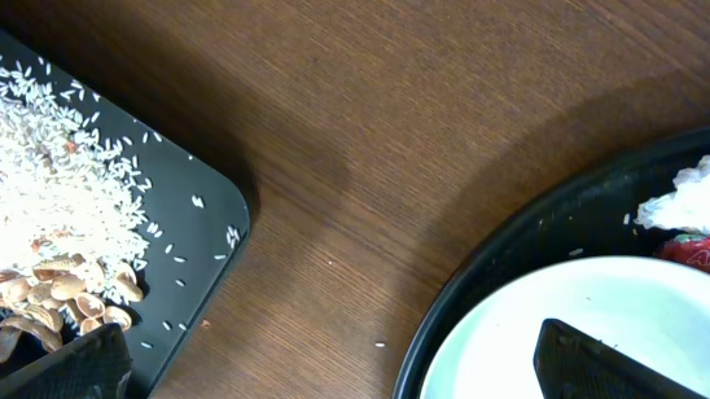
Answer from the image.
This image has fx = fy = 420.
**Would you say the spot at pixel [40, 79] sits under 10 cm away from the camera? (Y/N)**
N

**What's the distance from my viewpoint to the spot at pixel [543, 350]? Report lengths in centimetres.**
Roughly 9.5 cm

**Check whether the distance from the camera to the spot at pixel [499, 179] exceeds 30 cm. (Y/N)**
N

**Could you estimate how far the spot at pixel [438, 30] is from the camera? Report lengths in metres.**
Roughly 0.218 m

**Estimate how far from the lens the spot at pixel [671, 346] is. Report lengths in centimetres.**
Roughly 22.9 cm

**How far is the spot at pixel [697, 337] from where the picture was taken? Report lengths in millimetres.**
Roughly 225 mm

